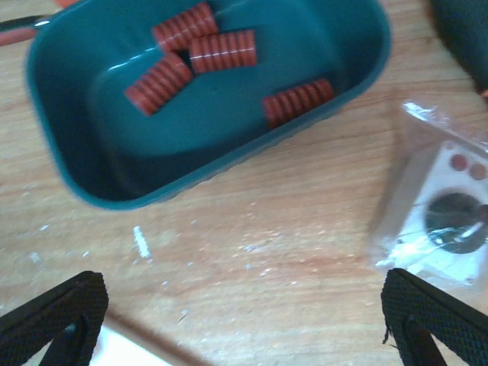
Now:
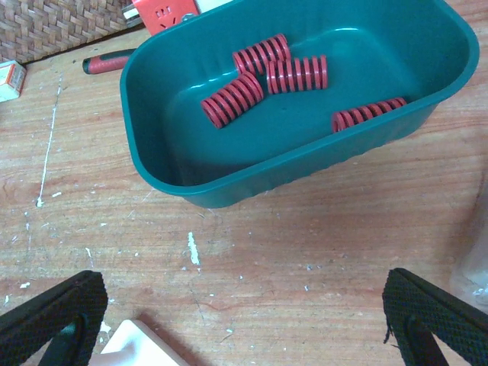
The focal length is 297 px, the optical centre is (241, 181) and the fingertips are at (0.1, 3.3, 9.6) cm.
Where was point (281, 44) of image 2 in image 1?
[205, 14]
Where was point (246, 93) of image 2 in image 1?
[173, 77]
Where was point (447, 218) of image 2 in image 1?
[365, 192]
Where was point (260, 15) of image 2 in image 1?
out of view
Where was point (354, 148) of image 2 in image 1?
[285, 136]
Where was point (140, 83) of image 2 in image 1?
[52, 73]
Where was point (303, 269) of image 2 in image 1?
[244, 250]
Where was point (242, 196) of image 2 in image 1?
[180, 192]
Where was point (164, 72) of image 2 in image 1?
[77, 56]
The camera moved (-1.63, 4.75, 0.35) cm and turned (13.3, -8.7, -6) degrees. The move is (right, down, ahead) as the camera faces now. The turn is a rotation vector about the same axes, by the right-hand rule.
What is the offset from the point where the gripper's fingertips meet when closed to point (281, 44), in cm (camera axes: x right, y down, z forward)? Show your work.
Same point in image 1: (205, 14)
Lens distortion: small
With the camera's turn undone = (205, 14) rotated by (-13.3, 8.7, 6) degrees = (264, 96)
Disparity in y = 96 - 44 = 52 px
Pixels from centre = 96 - 181 = -85 px
Depth = (focal length * move down - pixels from centre * move ahead) / disparity = (297 * 4.75 - (-85) * 0.35) / 52 = (1410.75 - (-29.75)) / 52 = 1440.5 / 52 = 27.7 cm
Right of the camera = (x - centre x) * depth / focal length = (281 - 241) * 27.7 / 297 = 3.7 cm
Down from the camera = (y - centre y) * depth / focal length = (44 - 181) * 27.7 / 297 = -12.8 cm
From the fingertips = (right, down, depth) - fingertips = (3.7, -12.8, 27.7) - (0.1, 3.3, 9.6) = (3.6, -16.1, 18.1) cm
Would closing now pinch that exact spot? no
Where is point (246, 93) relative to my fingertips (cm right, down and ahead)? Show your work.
Same point in image 1: (173, 77)
Lens distortion: small
With the camera's turn undone = (173, 77) rotated by (-13.3, 8.7, 6) degrees = (229, 147)
Disparity in y = 147 - 93 = 54 px
Pixels from centre = 147 - 181 = -34 px
Depth = (focal length * move down - pixels from centre * move ahead) / disparity = (297 * 4.75 - (-34) * 0.35) / 54 = (1410.75 - (-11.9)) / 54 = 1422.65 / 54 = 26.3 cm
Right of the camera = (x - centre x) * depth / focal length = (246 - 241) * 26.3 / 297 = 0.4 cm
Down from the camera = (y - centre y) * depth / focal length = (93 - 181) * 26.3 / 297 = -7.8 cm
From the fingertips = (right, down, depth) - fingertips = (0.4, -7.8, 26.3) - (0.1, 3.3, 9.6) = (0.3, -11.1, 16.7) cm
Would closing now pinch that exact spot? no
